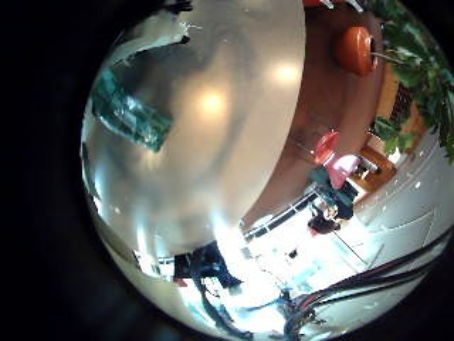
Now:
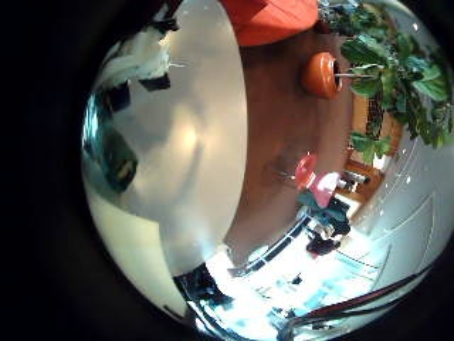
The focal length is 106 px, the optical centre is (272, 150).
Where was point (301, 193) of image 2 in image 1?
[315, 170]
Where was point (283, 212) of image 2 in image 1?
[293, 184]
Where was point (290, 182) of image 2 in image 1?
[305, 156]
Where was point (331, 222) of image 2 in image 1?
[336, 204]
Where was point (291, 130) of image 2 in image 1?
[316, 101]
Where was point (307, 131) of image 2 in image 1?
[332, 106]
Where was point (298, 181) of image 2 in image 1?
[316, 157]
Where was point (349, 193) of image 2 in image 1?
[359, 180]
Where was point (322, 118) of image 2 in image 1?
[349, 95]
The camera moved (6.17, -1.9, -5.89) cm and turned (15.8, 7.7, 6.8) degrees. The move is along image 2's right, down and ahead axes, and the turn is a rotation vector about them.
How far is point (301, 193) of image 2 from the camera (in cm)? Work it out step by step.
Same point in image 1: (315, 170)
Lens distortion: small
Without the rotation = (315, 170) rotated by (-15.8, -7.7, -6.8) degrees = (306, 196)
Shift in x = 306 - 301 = 5 px, too small to triangulate
Estimated depth ≈ 234.7 cm
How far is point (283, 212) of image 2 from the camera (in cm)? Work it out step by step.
Same point in image 1: (293, 184)
Lens distortion: too large to triangulate
Estimated depth ≈ 203.4 cm
